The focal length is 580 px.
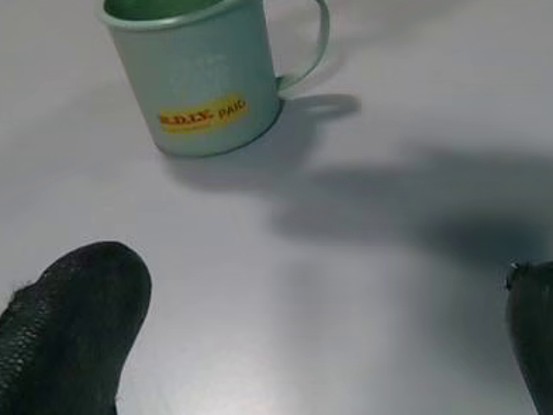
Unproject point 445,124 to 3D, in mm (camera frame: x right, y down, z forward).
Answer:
(87, -42, 294)

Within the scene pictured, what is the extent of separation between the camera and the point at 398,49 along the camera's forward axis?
13.75 inches

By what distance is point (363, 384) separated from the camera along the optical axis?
202 millimetres

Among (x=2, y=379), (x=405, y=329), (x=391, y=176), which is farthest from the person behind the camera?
(x=391, y=176)

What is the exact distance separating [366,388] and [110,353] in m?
0.138

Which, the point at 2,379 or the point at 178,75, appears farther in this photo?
the point at 178,75

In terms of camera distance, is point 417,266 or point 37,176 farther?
point 37,176

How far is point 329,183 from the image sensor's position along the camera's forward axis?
27.8 cm

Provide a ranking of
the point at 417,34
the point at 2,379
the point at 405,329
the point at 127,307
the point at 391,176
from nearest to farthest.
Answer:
the point at 2,379
the point at 127,307
the point at 405,329
the point at 391,176
the point at 417,34

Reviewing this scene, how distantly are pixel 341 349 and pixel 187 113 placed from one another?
14.4cm

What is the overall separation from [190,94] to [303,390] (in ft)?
0.500

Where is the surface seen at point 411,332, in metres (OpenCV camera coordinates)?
(0.051, 0.047, 0.213)

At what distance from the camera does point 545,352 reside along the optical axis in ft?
0.286

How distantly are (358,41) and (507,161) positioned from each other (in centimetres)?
13.9

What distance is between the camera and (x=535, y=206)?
0.245m

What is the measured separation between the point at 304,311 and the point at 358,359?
0.030 meters

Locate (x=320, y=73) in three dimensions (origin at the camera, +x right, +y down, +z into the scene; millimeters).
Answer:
(26, -80, 345)

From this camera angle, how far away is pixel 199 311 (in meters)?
0.237

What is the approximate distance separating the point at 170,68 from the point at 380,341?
0.158 metres

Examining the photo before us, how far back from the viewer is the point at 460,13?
0.367m

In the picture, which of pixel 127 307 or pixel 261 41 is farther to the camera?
pixel 261 41

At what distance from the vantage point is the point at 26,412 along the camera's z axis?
0.196 feet

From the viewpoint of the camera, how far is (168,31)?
0.258m
